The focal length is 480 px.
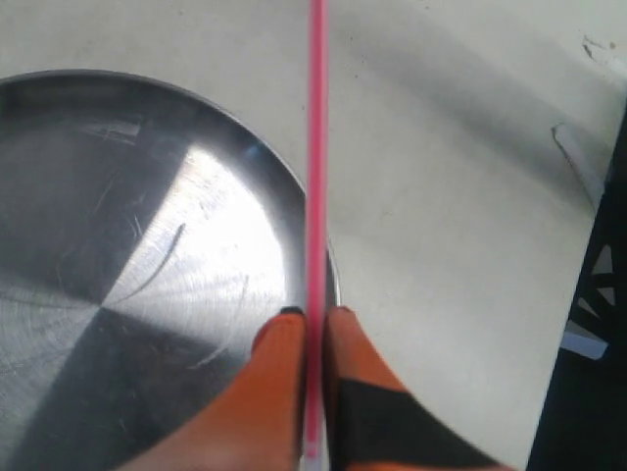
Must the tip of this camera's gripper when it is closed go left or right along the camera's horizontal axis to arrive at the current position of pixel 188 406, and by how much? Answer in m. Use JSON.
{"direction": "left", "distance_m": 0.067}

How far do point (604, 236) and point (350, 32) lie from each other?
0.857 feet

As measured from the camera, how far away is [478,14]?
388 mm

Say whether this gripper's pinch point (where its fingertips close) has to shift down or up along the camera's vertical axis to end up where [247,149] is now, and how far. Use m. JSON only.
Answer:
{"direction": "up", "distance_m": 0.070}

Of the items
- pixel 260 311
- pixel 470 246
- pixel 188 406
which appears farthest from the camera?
pixel 470 246

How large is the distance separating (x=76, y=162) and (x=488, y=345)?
0.898 feet

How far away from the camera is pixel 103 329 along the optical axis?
0.25m

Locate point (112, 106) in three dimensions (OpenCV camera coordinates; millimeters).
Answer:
(-114, -61, 277)

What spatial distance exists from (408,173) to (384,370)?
0.26 metres

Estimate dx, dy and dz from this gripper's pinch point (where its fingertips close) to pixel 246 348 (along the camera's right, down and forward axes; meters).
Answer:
(-0.038, 0.044, 0.151)

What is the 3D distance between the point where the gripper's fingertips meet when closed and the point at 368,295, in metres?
0.18

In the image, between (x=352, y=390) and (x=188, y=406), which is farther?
(x=188, y=406)

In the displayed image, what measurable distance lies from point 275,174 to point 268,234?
1.44 inches

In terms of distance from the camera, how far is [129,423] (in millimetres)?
246

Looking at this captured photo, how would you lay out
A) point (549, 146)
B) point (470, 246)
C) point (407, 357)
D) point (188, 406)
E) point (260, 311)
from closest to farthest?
point (188, 406), point (260, 311), point (407, 357), point (470, 246), point (549, 146)

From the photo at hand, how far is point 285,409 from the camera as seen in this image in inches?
2.89

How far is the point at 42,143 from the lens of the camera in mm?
266

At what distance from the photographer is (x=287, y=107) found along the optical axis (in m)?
0.32

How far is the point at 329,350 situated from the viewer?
9.4 cm

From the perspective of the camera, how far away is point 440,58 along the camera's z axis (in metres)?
0.36

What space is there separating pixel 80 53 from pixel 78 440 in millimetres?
211

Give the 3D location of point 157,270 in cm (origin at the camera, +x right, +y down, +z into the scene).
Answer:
(-8.5, 3.1, 26.7)

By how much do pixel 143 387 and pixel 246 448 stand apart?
0.702ft

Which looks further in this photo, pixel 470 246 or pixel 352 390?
pixel 470 246

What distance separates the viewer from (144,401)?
0.822 ft

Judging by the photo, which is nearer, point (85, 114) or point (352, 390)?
point (352, 390)

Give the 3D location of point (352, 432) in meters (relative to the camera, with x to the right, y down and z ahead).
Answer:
(0.006, 0.030, 0.068)
